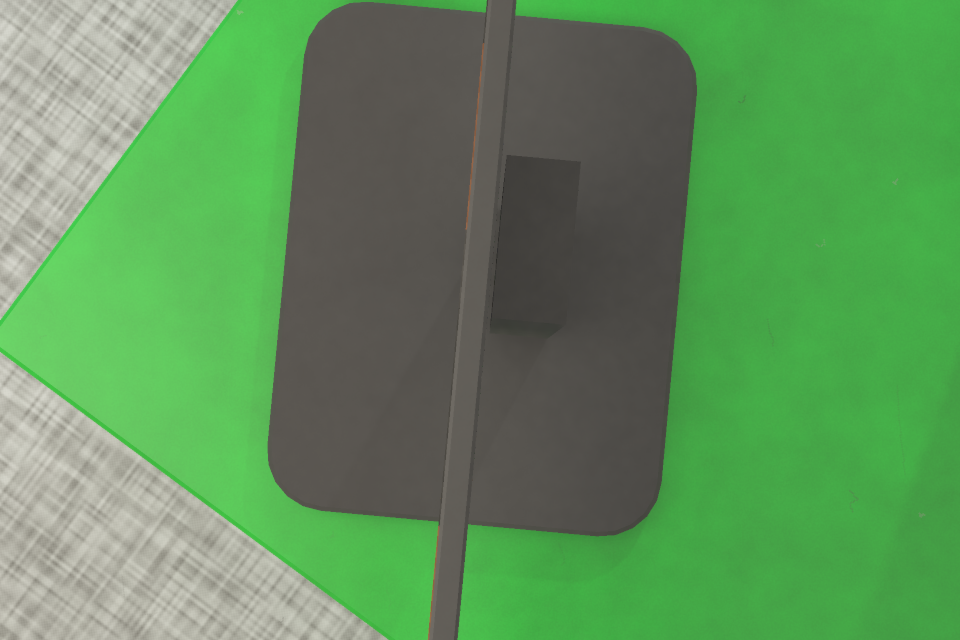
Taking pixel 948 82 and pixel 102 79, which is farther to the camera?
pixel 102 79

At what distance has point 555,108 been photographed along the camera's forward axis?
123.8 cm

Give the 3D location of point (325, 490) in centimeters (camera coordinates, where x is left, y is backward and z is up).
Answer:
(6.6, -123.4, -7.3)

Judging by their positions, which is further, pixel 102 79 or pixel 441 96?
pixel 102 79

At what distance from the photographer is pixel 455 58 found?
4.064 ft

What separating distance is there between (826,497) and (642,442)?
0.084 meters

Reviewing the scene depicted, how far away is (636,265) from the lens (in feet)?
4.057

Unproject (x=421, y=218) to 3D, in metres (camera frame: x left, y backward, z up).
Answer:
(0.025, -1.237, 0.044)

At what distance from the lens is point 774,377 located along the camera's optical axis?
1246 mm

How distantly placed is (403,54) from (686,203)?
138mm

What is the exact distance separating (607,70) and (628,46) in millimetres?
14

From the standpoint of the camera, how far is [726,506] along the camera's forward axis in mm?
1244

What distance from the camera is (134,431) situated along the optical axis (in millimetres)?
1245

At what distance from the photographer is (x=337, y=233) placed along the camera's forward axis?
123.7cm

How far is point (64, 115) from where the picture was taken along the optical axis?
187.1 centimetres

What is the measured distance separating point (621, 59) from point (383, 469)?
20.4cm

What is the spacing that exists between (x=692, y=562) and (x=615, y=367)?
0.091 meters

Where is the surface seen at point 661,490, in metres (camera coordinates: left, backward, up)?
(-0.078, -1.244, -0.074)

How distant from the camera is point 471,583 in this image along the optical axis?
1243 millimetres

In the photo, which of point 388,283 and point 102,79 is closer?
point 388,283

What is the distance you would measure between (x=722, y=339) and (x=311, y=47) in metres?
0.217
